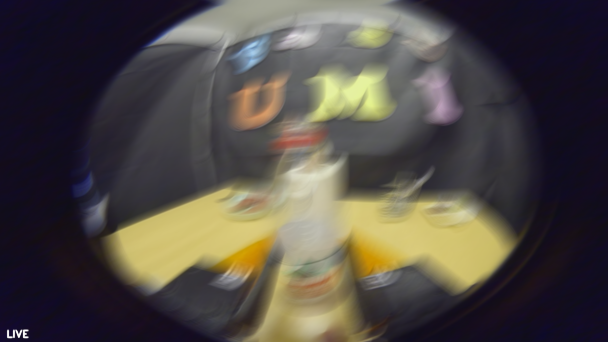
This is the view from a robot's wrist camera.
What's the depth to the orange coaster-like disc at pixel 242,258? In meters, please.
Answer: Approx. 0.097 metres.
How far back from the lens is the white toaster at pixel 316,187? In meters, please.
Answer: Approx. 0.103 metres.
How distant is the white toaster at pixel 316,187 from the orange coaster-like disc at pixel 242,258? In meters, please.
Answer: Approx. 0.086 metres.
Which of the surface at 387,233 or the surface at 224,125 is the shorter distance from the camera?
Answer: The surface at 387,233.
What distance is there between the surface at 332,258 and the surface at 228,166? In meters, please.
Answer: Approx. 0.960 metres.
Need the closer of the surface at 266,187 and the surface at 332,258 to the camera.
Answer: The surface at 332,258.
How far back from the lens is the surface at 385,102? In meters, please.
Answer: Approx. 0.550 metres.
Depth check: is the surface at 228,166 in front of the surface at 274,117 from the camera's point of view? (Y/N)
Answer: N.
